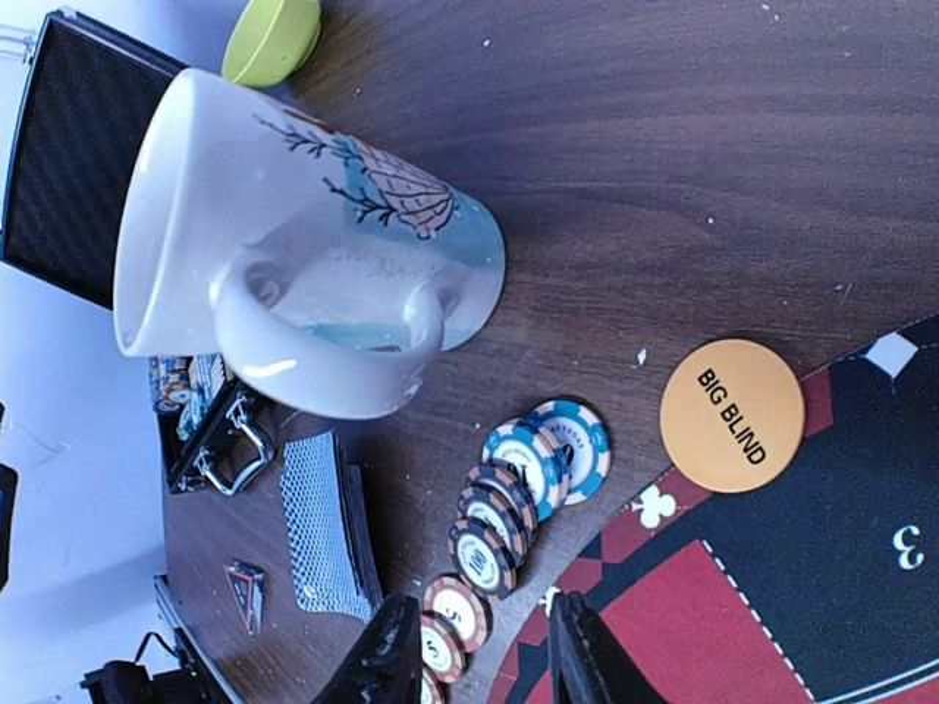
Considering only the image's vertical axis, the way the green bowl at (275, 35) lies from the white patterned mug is up.
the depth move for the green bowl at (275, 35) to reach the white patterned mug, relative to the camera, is closer
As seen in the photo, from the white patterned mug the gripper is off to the right.
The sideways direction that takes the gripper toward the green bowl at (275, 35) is left.
